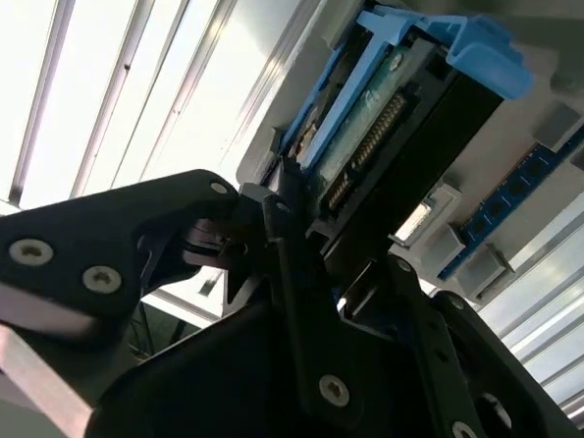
Which of the two, the spot at pixel (483, 436) or the disk near (374, 127), is further from the camera?
disk near (374, 127)
How far are the spot at pixel (80, 18) and the disk near (374, 127) from each other in inches?
8.3
The spot at pixel (518, 150) — depth in inches?
9.7
Tell me how far it is between the spot at pixel (504, 323) and the spot at pixel (6, 119). [inches]
16.3
How far away from the viewer does the spot at pixel (6, 119) sit in inches?
10.3
